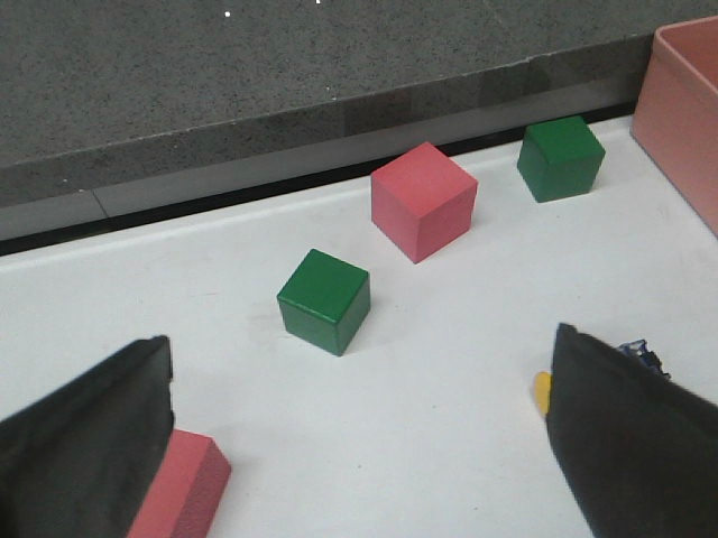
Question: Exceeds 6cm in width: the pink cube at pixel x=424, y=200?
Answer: yes

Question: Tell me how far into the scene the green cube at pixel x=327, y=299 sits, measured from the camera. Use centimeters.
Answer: approximately 37.9cm

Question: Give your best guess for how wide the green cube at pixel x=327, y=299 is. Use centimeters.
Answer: approximately 6.5cm

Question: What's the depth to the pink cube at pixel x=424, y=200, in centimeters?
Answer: approximately 41.8cm

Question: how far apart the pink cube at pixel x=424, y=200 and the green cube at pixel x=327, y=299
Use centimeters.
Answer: approximately 10.9cm

